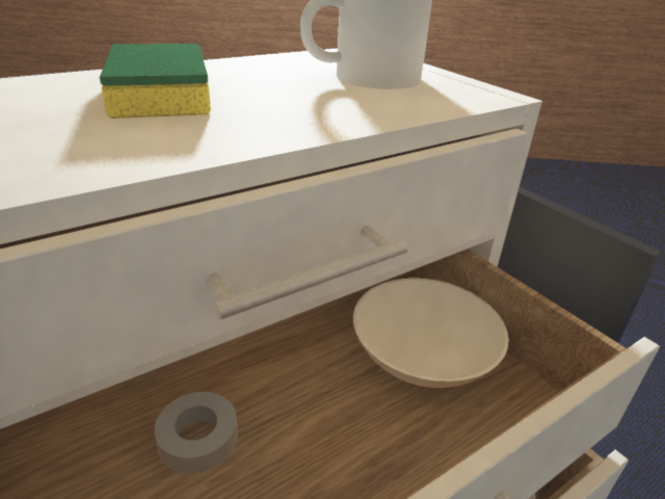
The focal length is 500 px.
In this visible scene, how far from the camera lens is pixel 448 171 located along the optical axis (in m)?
0.387

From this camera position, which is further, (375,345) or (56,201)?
(375,345)

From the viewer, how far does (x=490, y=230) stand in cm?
46.3

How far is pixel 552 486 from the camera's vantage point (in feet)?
1.625

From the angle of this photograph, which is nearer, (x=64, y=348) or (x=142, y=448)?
(x=64, y=348)

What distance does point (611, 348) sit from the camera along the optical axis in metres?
0.401

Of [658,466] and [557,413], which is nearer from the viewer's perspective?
[557,413]

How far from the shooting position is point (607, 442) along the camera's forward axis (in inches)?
57.30

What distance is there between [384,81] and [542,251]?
0.446 m

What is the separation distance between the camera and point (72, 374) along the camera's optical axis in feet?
0.931

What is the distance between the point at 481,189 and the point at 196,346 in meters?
0.260

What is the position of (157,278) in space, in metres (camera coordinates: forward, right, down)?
(0.285, -0.099, 0.016)

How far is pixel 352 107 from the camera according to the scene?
39.3cm

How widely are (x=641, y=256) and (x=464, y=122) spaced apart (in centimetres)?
40.0

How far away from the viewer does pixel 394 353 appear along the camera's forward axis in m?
0.482

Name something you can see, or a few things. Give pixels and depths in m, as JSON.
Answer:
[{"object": "bowl", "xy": [430, 332], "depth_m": 0.511}, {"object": "mug", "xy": [374, 41], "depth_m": 0.422}, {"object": "sponge", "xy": [155, 81], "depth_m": 0.339}]

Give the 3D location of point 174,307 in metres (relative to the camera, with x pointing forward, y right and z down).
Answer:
(0.301, -0.095, 0.035)

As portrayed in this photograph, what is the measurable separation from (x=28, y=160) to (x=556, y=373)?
0.441 meters
